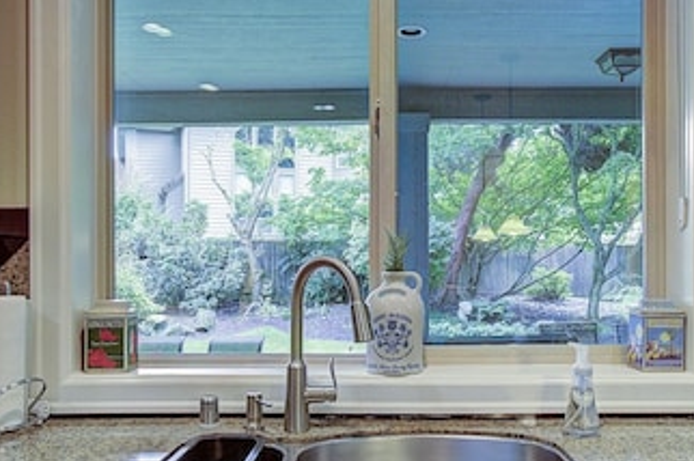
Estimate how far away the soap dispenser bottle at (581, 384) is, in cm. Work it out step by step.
Endpoints: (581, 343), (581, 436)
True span ≈ 18.2 cm
Span in the image = 436 - 343 = 93 px
Focal length ≈ 730 px
Distance = focal length * true span / span in the image = 730 * 18.2 / 93 = 142.9 cm
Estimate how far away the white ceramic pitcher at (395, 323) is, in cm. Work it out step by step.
Endpoints: (395, 270), (395, 376)
True span ≈ 23.1 cm
Span in the image = 376 - 270 = 106 px
Distance = focal length * true span / span in the image = 730 * 23.1 / 106 = 159.1 cm
